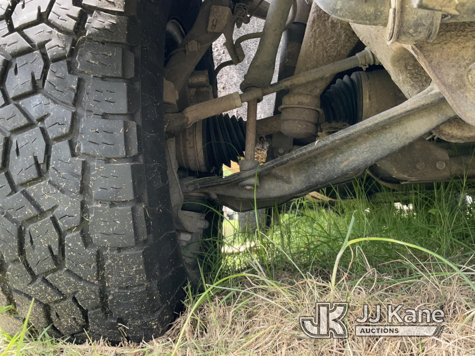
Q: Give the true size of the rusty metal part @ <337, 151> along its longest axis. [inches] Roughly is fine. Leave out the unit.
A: 18
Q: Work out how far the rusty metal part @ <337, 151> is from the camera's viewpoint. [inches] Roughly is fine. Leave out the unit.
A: 35
